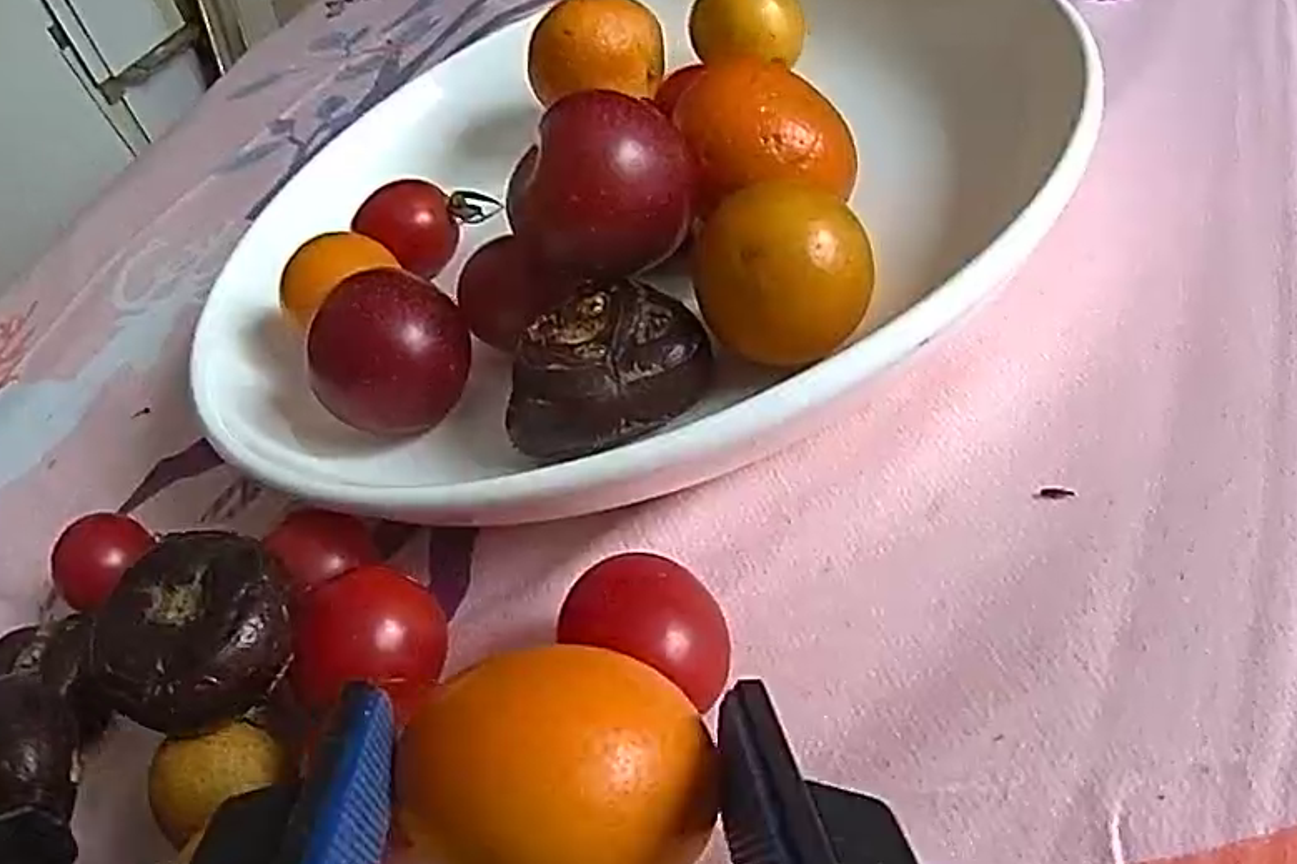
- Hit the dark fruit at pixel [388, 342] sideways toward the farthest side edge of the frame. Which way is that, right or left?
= right
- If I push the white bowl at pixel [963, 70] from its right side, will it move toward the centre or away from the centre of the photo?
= toward the centre
